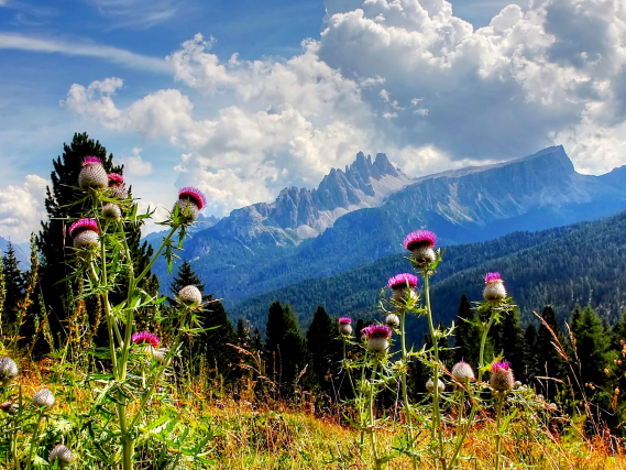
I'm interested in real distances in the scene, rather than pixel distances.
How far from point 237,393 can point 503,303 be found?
22.6ft

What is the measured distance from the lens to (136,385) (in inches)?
125

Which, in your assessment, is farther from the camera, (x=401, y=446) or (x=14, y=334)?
(x=14, y=334)

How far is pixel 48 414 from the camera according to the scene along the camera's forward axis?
10.3ft

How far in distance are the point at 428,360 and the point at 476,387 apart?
44 cm

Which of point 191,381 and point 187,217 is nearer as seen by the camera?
point 187,217

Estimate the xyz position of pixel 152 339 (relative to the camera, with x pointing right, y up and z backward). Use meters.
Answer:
(-1.28, -0.84, -3.76)

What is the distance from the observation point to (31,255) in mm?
6035

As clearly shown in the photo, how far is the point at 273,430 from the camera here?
20.5ft

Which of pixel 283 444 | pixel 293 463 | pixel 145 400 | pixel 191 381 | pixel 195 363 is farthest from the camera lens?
pixel 195 363

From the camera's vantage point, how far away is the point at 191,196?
378 cm

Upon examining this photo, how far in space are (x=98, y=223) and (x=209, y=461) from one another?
5.61 ft

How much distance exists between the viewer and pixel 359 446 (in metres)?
3.68

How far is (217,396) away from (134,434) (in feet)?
20.1

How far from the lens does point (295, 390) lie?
6536mm

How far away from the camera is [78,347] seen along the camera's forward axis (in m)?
5.37

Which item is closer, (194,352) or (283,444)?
(283,444)

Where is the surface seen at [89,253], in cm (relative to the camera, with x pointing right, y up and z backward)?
(-155, -13, -328)

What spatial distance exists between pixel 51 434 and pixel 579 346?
136 feet

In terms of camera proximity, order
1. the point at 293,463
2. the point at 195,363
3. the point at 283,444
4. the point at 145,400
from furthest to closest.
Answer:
the point at 195,363 → the point at 283,444 → the point at 293,463 → the point at 145,400

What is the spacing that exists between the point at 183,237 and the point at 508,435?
4170 millimetres

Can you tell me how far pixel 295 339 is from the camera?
1702 inches

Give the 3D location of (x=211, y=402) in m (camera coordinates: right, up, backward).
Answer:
(-1.68, -2.81, -7.81)
